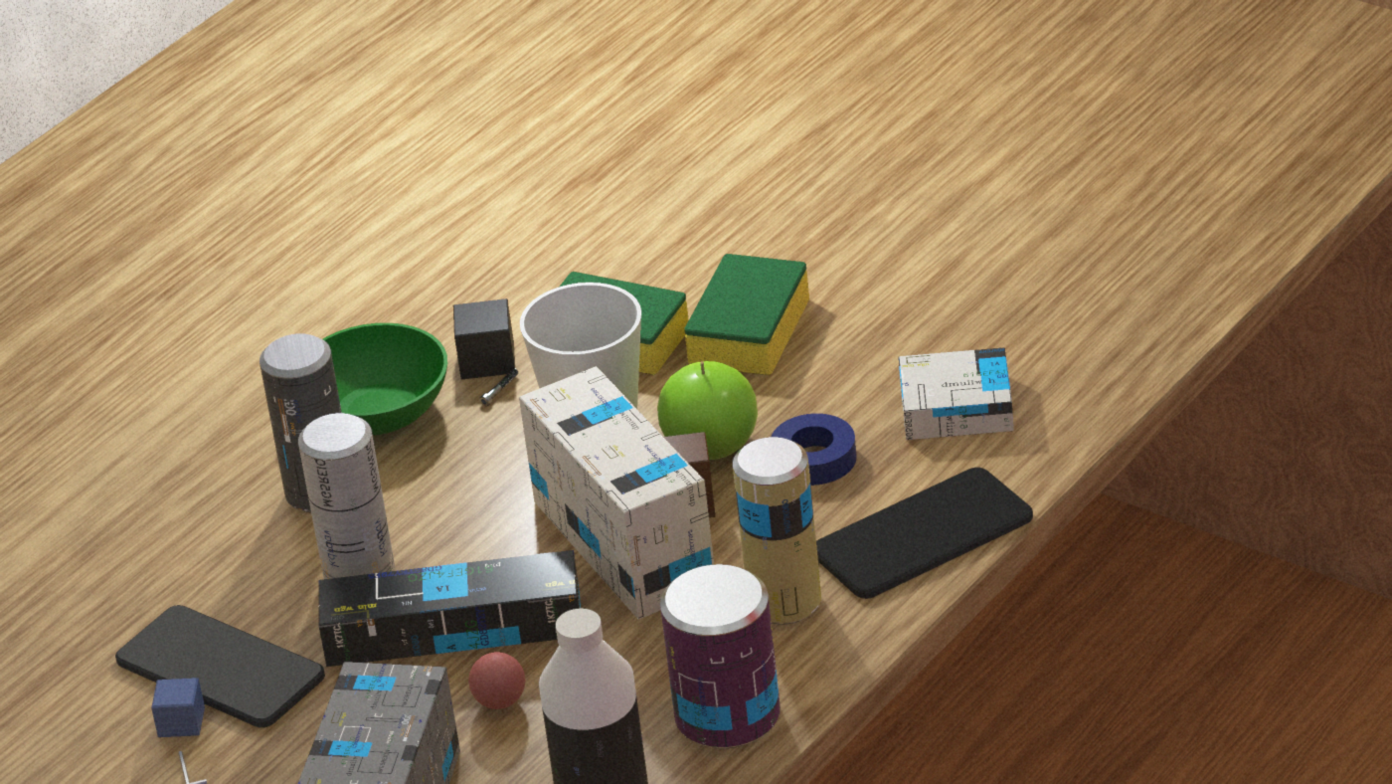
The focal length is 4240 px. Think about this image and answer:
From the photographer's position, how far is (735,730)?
9.573ft

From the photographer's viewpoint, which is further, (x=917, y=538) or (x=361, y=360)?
(x=361, y=360)

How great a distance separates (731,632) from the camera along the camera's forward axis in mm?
2867

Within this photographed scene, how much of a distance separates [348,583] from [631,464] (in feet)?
0.73

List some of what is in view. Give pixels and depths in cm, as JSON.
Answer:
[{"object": "can", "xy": [345, 496], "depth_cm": 304.5}]

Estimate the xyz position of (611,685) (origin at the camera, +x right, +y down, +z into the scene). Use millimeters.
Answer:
(-56, 194, 2809)

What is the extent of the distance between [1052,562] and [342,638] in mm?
1216

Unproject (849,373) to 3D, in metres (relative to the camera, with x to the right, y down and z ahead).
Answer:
(0.118, -0.014, 3.268)

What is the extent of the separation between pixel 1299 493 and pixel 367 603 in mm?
1256

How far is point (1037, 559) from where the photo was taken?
4.09 metres

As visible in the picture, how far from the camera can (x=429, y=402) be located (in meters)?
3.24

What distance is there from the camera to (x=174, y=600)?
3121 millimetres

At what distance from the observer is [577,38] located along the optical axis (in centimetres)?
370.0

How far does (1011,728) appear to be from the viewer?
3900 millimetres

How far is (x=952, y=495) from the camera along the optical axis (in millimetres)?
3121

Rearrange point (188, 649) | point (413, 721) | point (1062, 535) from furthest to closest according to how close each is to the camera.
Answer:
point (1062, 535) > point (188, 649) > point (413, 721)

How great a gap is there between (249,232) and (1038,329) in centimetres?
67.4

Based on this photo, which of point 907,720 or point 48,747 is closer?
point 48,747
